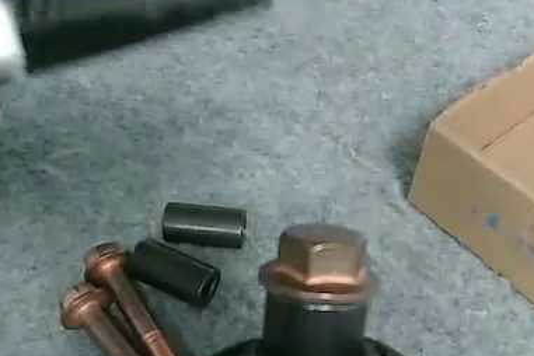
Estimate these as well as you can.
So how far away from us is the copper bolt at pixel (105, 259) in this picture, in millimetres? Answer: The copper bolt at pixel (105, 259) sits about 254 millimetres away.
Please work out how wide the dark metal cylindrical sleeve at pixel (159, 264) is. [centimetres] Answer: Around 1.7 centimetres across.
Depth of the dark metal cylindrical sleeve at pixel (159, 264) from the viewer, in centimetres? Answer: 25.5 centimetres from the camera.
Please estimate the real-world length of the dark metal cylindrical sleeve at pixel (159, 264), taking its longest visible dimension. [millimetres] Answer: It's about 37 millimetres long.
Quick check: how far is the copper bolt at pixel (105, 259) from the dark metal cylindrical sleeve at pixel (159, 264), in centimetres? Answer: Around 2.1 centimetres.
